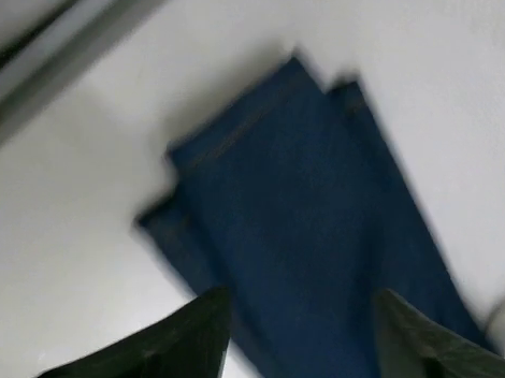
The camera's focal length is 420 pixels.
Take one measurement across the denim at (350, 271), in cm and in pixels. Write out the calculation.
Actual size ≈ 15.9 cm
Opposite edges: (245, 353), (422, 217)
Size in the image = √((422 − 245)² + (353 − 217)²) = 223 px
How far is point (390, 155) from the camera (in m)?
0.28
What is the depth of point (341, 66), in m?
0.26
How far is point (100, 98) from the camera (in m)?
0.22
